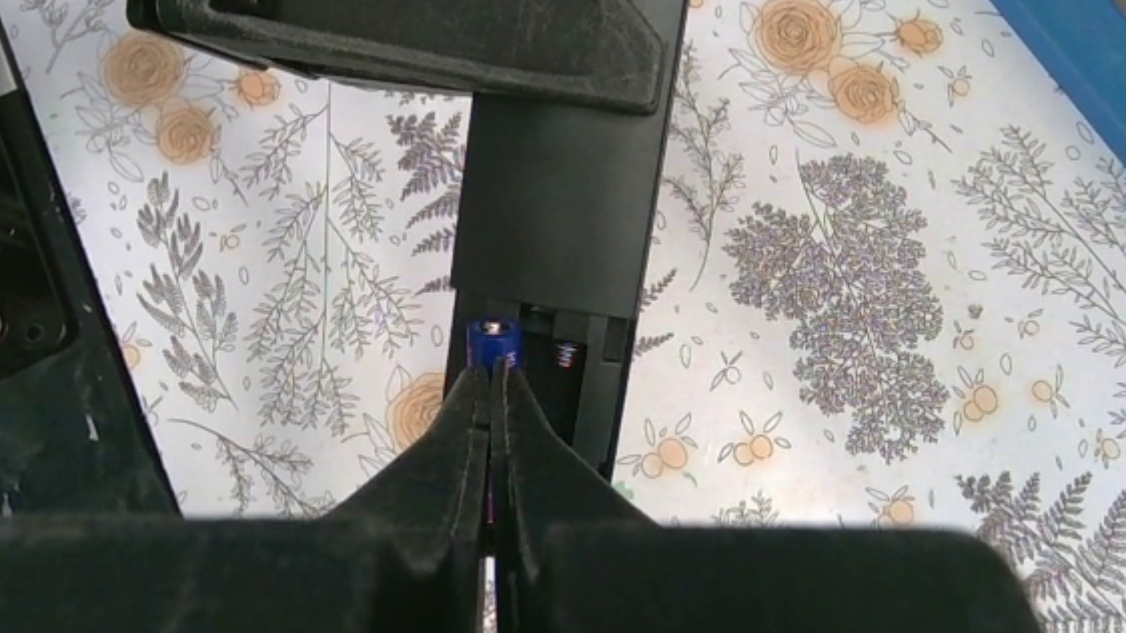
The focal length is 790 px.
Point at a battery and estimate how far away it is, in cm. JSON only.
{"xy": [491, 337], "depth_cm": 14.9}
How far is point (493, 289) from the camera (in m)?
0.152
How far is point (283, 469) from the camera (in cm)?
33.0
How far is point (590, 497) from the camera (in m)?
0.087
